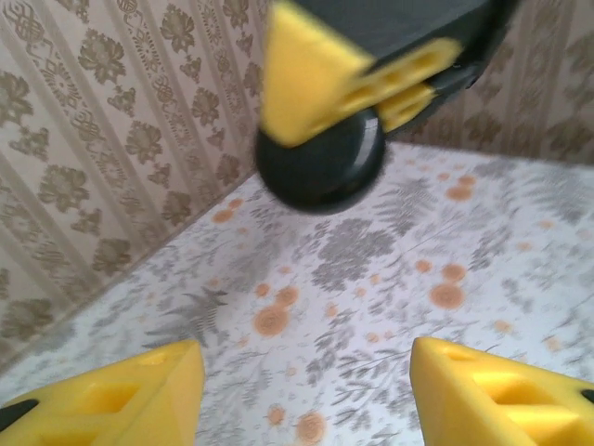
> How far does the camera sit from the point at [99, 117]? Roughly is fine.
approx. 53 centimetres
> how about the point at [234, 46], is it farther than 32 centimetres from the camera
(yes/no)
yes
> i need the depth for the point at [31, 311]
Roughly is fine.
approx. 52 centimetres
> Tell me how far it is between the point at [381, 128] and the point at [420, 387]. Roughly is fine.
approx. 8 centimetres
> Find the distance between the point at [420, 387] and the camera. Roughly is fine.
approx. 8 centimetres
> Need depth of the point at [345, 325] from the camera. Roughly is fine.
approx. 44 centimetres
